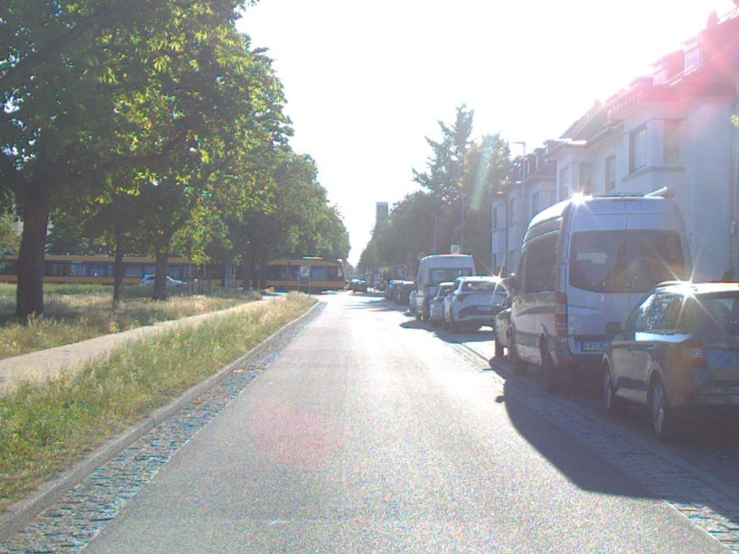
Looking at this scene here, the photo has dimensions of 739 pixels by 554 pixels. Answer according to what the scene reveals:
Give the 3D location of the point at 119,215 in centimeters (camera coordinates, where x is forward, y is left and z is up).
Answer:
(3910, 787, 185)

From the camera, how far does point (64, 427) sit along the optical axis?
36.7ft

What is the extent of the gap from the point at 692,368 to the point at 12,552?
674 centimetres

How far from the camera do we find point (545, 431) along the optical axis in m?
12.6

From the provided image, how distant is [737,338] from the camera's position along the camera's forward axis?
11.3 m

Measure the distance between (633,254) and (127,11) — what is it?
939 cm

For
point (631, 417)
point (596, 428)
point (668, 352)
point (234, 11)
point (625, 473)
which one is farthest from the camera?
point (234, 11)

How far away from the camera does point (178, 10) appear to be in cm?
2241

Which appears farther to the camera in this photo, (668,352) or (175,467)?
(668,352)

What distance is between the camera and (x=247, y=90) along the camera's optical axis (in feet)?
96.6

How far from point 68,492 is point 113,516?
38.3 inches

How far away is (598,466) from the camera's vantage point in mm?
10149

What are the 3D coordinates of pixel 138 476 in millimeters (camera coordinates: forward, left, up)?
(9444, 1762, -1454)

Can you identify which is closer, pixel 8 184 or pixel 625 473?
pixel 625 473

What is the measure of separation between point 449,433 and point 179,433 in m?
2.66

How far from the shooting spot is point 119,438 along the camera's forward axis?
429 inches

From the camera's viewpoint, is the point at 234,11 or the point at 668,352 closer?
the point at 668,352

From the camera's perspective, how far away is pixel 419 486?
894 cm

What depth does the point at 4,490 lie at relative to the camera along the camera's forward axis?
8.09m

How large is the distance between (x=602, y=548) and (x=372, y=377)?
12.5 m

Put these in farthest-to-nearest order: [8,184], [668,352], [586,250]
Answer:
[8,184] > [586,250] > [668,352]

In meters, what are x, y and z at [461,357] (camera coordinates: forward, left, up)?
(25.67, -1.91, -1.59)

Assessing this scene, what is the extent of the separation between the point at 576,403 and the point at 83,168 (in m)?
16.5
